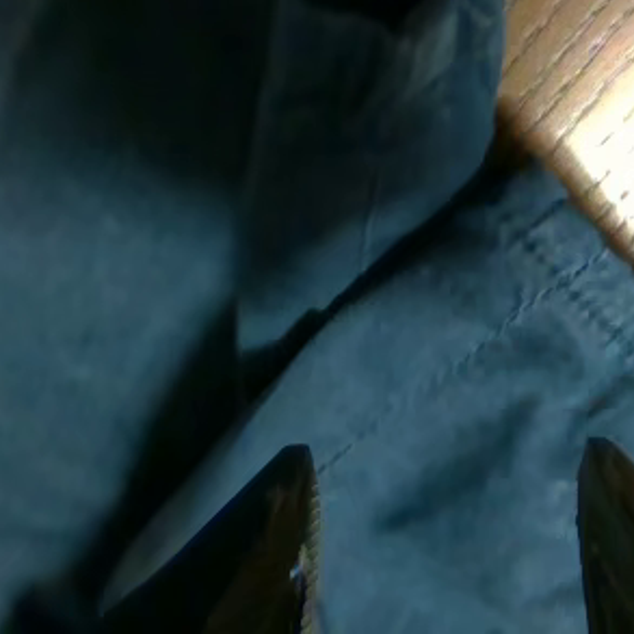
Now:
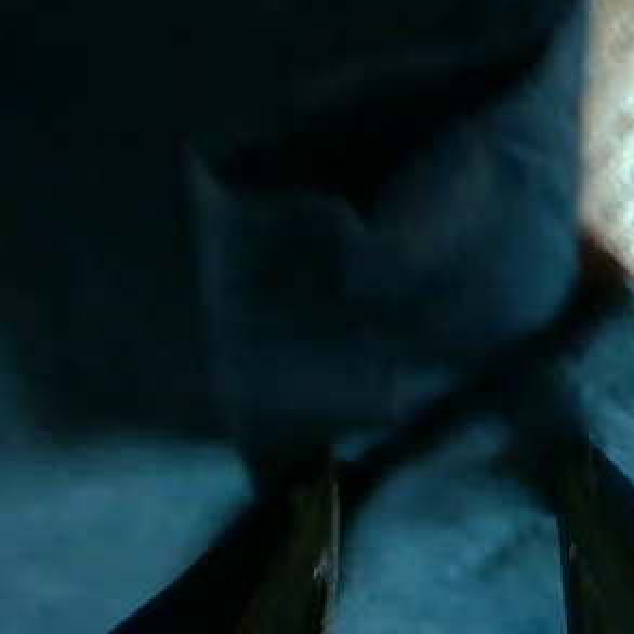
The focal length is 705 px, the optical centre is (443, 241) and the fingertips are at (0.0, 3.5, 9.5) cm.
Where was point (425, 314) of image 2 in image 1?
[405, 141]
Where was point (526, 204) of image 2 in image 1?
[467, 73]
